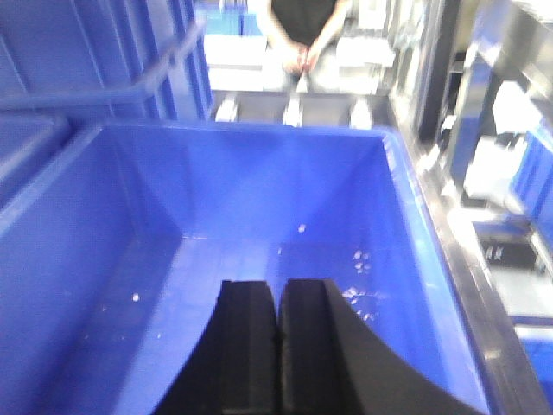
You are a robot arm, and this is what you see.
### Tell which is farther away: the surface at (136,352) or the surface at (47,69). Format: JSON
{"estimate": "surface at (47,69)"}

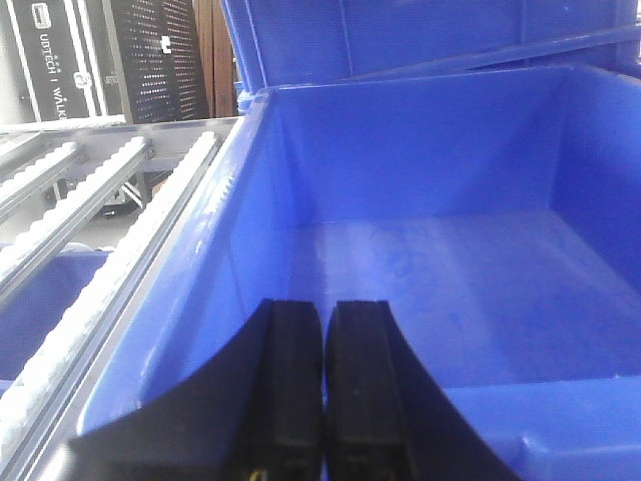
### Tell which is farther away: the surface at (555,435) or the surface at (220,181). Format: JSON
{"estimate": "surface at (220,181)"}

